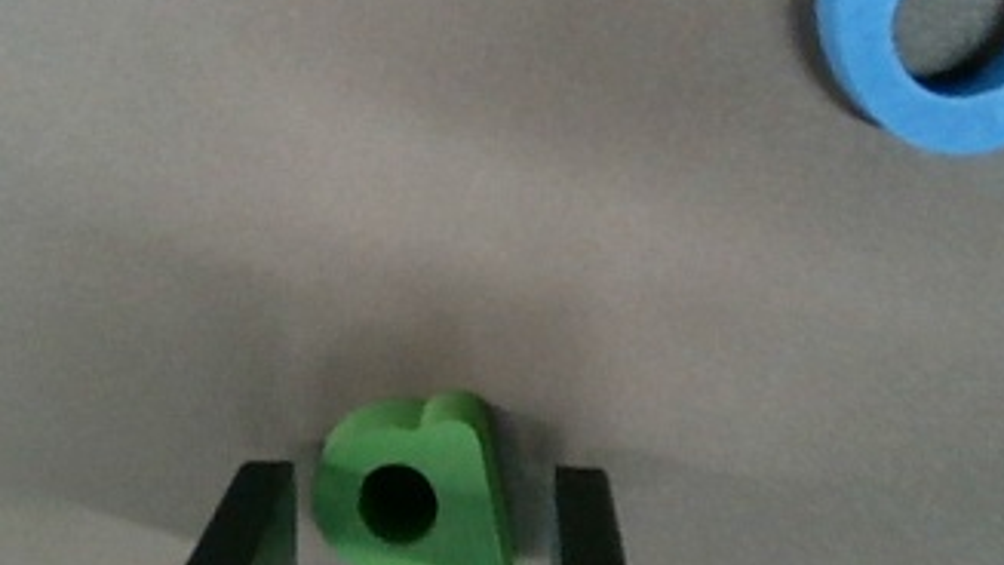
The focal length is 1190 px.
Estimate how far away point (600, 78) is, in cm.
14.9
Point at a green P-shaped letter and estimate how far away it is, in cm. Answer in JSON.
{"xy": [406, 486], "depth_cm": 16.3}
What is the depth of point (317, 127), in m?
0.15
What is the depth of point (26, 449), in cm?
16.5
